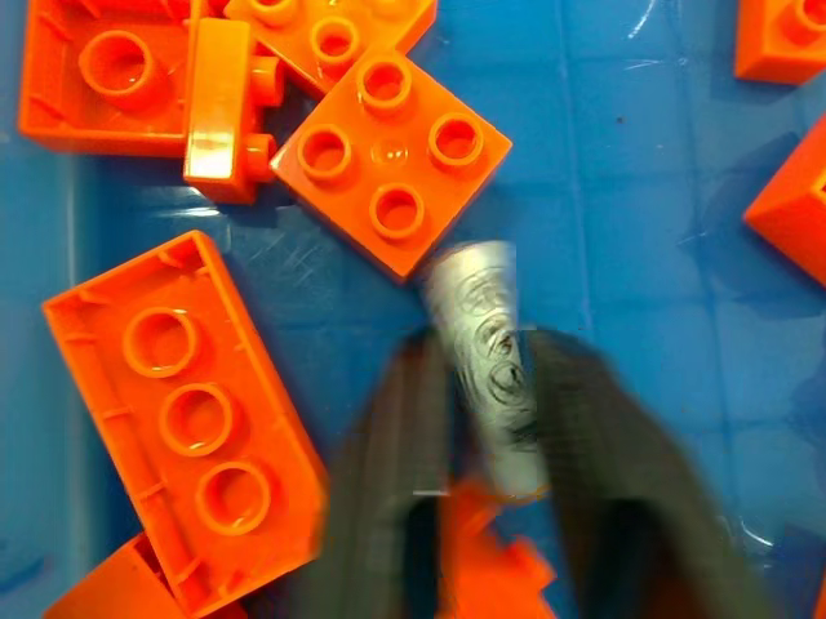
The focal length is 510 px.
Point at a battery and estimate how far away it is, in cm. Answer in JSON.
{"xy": [487, 360], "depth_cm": 9.0}
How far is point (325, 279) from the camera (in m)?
0.109
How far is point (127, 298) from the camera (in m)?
0.093
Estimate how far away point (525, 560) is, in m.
0.096
